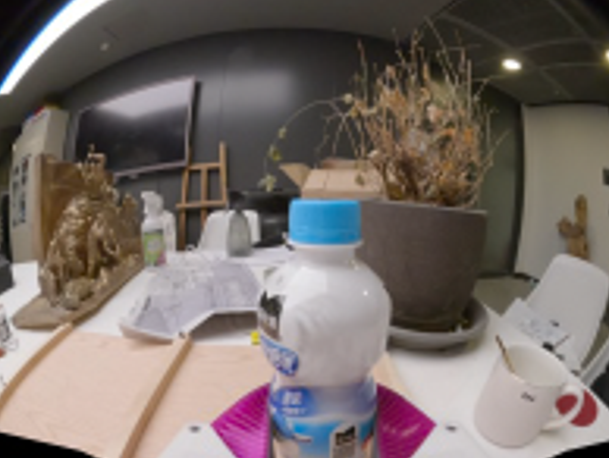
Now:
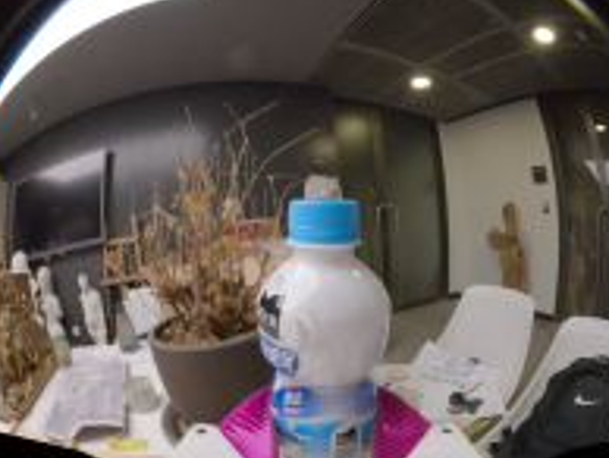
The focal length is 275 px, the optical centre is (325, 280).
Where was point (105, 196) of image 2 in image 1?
[191, 122]
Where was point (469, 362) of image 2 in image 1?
[549, 324]
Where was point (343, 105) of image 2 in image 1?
[437, 70]
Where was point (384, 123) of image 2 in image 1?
[474, 96]
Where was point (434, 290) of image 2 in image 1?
[502, 265]
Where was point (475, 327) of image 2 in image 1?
[559, 293]
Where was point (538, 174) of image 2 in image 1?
[608, 176]
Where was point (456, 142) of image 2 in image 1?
[538, 127]
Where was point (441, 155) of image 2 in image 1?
[523, 136]
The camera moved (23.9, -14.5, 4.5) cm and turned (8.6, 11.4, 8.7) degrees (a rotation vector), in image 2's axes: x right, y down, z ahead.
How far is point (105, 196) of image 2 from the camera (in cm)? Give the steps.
In image 1: (191, 122)
Lens distortion: too large to triangulate
Depth ≈ 174.3 cm
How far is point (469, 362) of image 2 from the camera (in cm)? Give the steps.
In image 1: (549, 324)
Lens distortion: too large to triangulate
Depth ≈ 100.2 cm
